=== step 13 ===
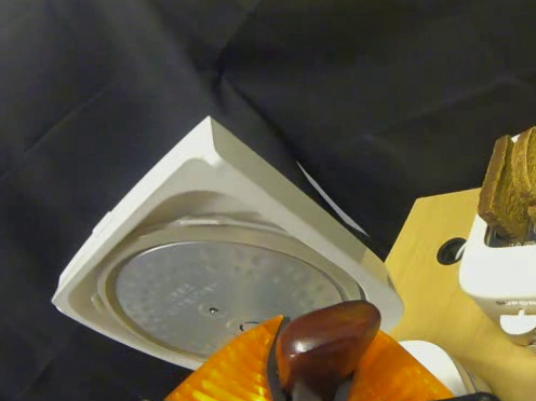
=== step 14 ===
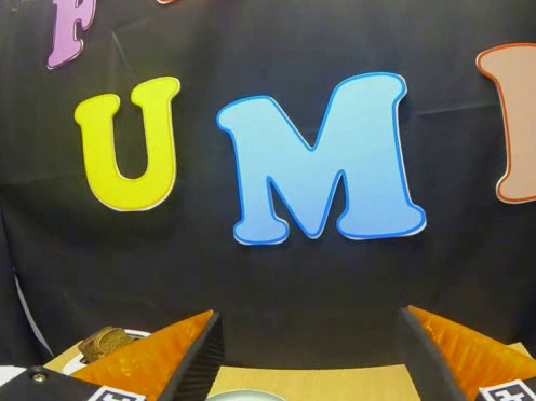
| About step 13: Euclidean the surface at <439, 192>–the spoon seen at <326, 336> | 0.55m. |
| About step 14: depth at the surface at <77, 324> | 0.84m. |
